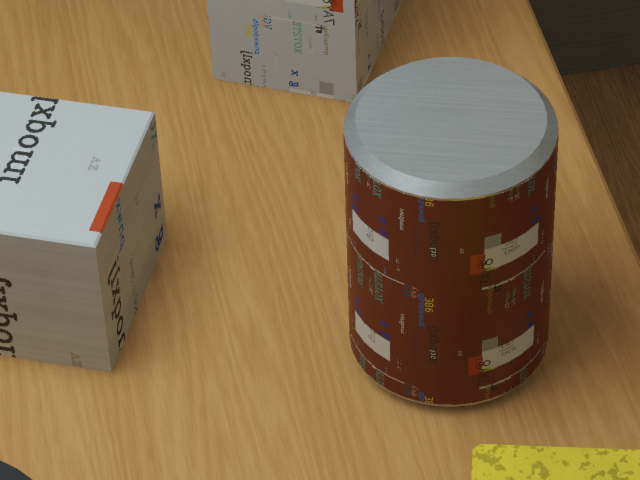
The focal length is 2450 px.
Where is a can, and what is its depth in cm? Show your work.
Pixel: (450, 229)
Edges: (451, 57), (451, 405)
Apparent size = 405 − 57 = 348 px
True size ≈ 12.6 cm
Distance = focal length × true size / apparent size = 2450 × 12.6 / 348 = 88.7 cm
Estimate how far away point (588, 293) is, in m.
0.935
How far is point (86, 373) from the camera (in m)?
0.912
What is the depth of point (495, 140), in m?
0.833
